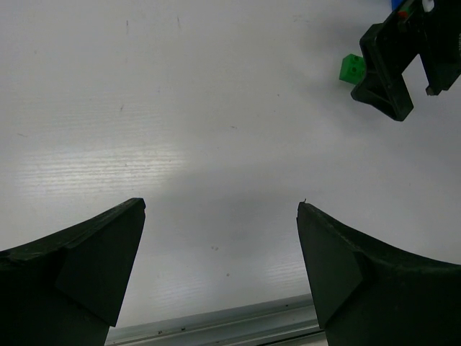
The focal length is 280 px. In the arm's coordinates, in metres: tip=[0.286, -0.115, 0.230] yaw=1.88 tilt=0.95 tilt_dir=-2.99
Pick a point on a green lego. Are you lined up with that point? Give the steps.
Green lego: at (353, 68)
Spot straight below the gripper: (190, 197)
Error right in the image ≈ 0.220 m
Error up in the image ≈ 0.180 m
Image right, in the arm's axes = (cos(yaw), sin(yaw)) = (cos(1.88), sin(1.88)) = (-0.304, 0.953)
Image up, in the arm's axes = (-sin(yaw), cos(yaw)) = (-0.953, -0.304)
Move = error right × image right + error up × image up = 0.220 × (-0.304, 0.953) + 0.180 × (-0.953, -0.304) = (-0.238, 0.155) m
New position = tip + move = (0.286, -0.115) + (-0.238, 0.155) = (0.048, 0.040) m
Distance to move = √((-0.238)² + 0.155²) = 0.284 m
Lined up (within 0.02 m)? 0.284 ≥ 0.02, so no
